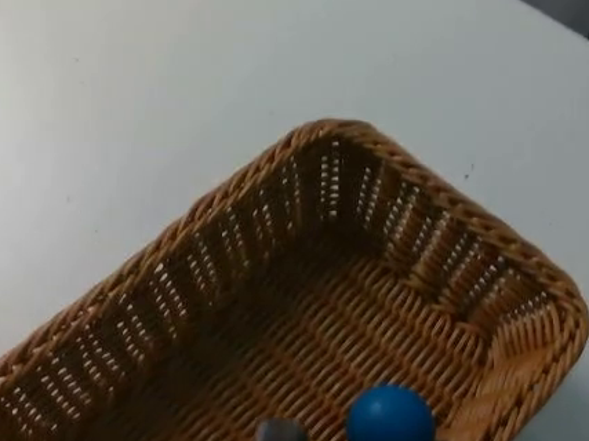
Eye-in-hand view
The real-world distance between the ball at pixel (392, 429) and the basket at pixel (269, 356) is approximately 9.2 cm.
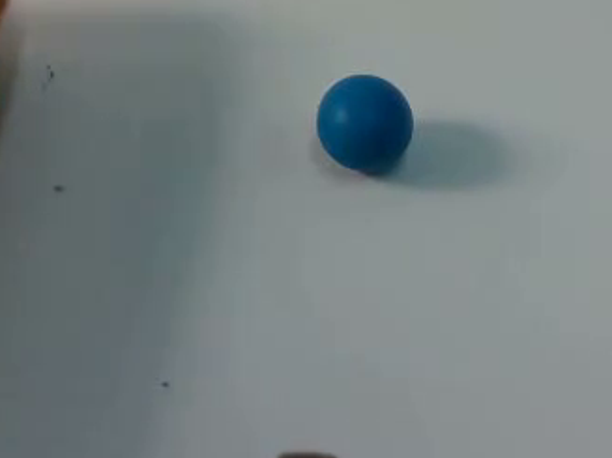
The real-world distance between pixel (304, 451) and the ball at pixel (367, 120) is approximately 14.9 cm.
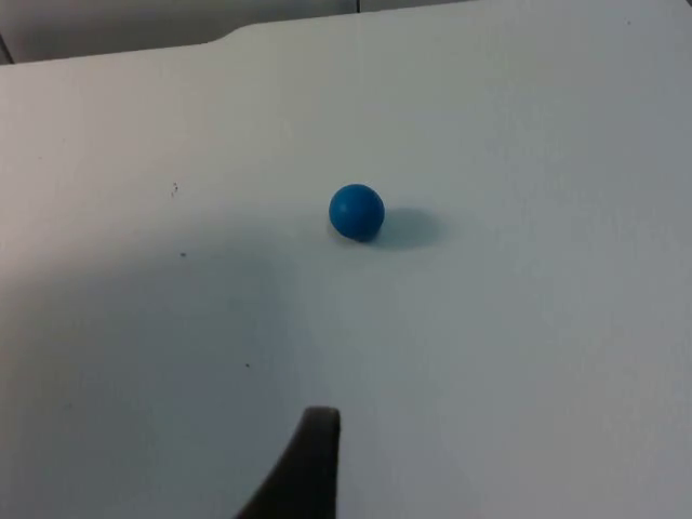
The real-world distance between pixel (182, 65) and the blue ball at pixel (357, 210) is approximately 31.6 cm.
